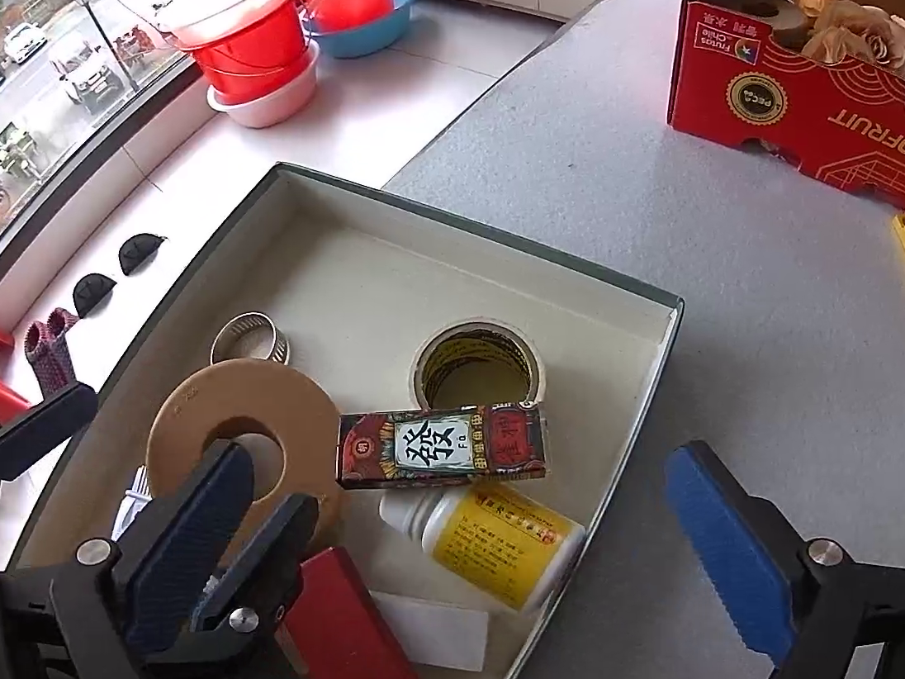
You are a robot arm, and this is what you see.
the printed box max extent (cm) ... 6.4
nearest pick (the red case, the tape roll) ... red case
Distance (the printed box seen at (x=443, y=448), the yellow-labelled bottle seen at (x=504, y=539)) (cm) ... 3.3
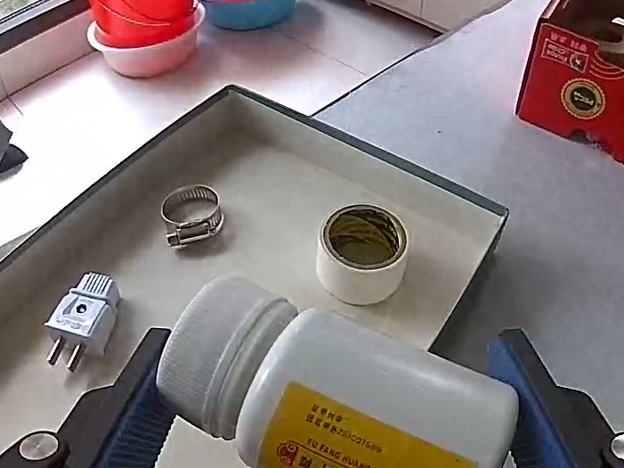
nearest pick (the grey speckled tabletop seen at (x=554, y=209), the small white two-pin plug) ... small white two-pin plug
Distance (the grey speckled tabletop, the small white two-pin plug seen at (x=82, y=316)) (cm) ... 29.4
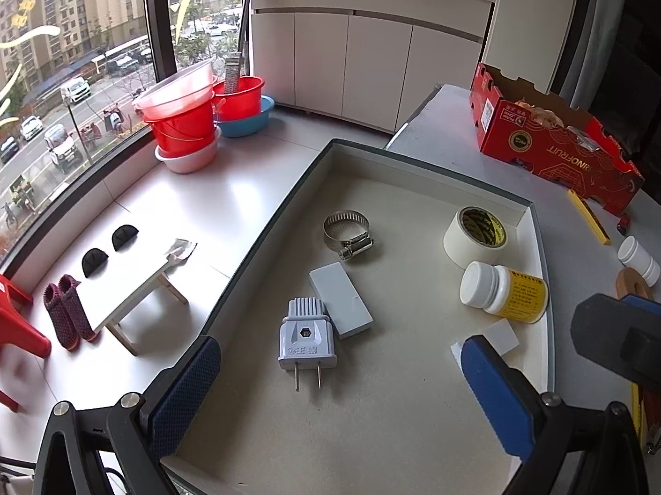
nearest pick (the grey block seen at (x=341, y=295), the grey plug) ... grey plug
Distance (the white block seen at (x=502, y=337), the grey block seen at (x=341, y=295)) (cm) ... 11.4
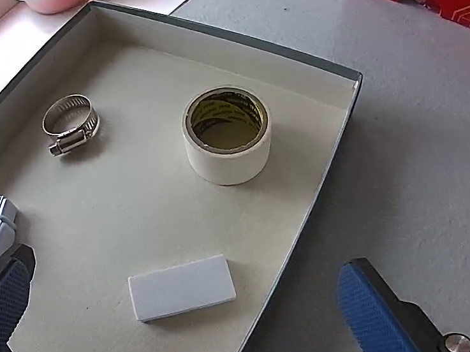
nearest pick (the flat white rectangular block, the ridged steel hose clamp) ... flat white rectangular block
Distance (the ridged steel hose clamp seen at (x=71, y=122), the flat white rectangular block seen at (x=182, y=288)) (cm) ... 13.3
